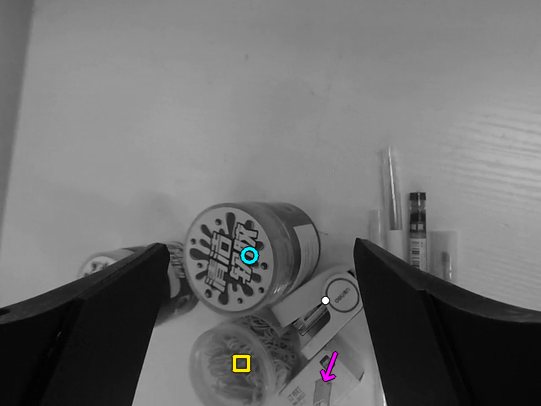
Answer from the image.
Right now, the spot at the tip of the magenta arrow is 12.6 centimetres from the gripper tips.
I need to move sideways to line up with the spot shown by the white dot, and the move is 3.9 centimetres right.
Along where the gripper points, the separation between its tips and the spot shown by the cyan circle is 1.5 centimetres.
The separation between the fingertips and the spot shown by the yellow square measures 10.4 centimetres.
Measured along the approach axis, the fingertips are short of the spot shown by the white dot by 0.7 centimetres.
